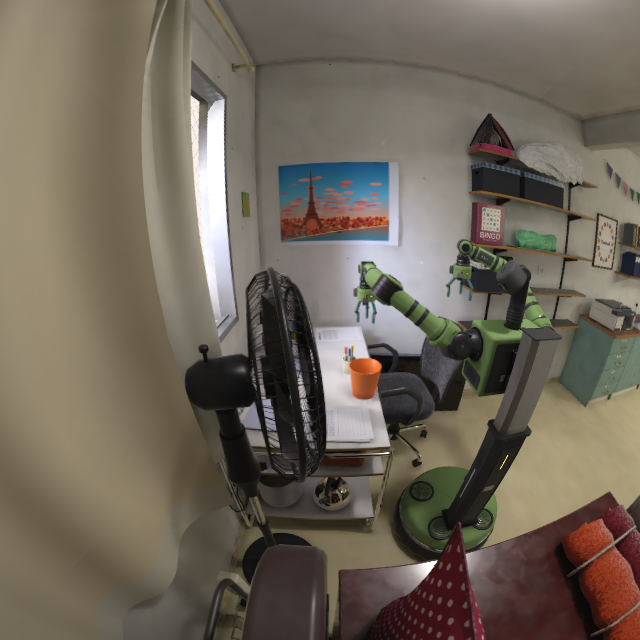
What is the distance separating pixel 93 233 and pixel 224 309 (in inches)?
41.82

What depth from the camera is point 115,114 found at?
0.907ft

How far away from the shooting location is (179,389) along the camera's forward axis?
489mm

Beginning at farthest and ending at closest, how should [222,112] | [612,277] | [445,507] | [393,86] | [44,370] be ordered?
1. [612,277]
2. [393,86]
3. [445,507]
4. [222,112]
5. [44,370]

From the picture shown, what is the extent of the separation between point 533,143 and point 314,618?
2491 mm

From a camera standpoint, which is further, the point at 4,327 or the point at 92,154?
the point at 92,154

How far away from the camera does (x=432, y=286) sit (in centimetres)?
195.9

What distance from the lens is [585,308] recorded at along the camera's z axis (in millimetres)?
1953

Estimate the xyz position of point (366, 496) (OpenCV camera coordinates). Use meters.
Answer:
(0.250, 0.948, 1.283)

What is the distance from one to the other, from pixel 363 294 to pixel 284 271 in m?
0.936

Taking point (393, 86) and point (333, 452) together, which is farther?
point (393, 86)

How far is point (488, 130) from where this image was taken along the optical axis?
4.478 ft

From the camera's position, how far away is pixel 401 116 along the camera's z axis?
1515mm

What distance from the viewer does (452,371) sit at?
4.572ft

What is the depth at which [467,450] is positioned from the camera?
169.0 cm

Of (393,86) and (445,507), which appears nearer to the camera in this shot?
(445,507)

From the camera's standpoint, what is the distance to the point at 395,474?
5.204 ft

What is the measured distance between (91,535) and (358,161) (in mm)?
2098

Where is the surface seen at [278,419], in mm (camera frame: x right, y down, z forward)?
(-96, 230, 615)

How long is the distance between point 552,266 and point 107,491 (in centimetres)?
295.0

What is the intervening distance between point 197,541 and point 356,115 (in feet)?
8.024

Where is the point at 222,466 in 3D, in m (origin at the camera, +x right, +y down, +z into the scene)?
(-0.402, 0.605, 0.999)

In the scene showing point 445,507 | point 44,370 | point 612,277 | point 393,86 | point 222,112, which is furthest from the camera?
point 612,277
